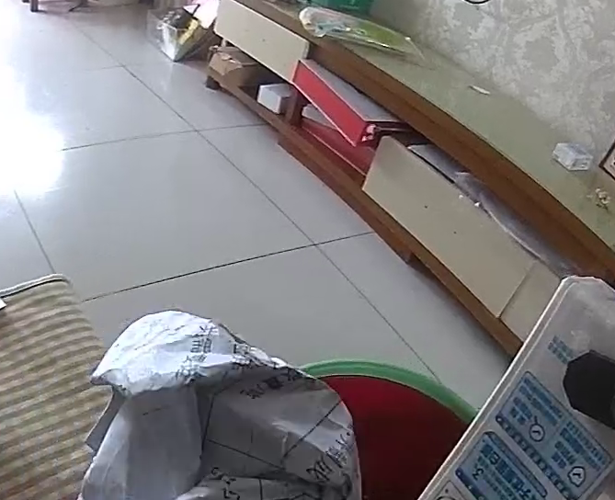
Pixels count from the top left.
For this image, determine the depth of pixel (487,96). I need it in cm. Looks like 140.9 cm.
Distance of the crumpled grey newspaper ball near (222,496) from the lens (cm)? Estimated at 8.2 cm.
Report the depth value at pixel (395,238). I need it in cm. 141.1 cm from the camera.
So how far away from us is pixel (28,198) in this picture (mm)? 1224 mm.
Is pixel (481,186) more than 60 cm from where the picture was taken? Yep.
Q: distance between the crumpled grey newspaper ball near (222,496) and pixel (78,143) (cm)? The distance is about 155.5 cm.
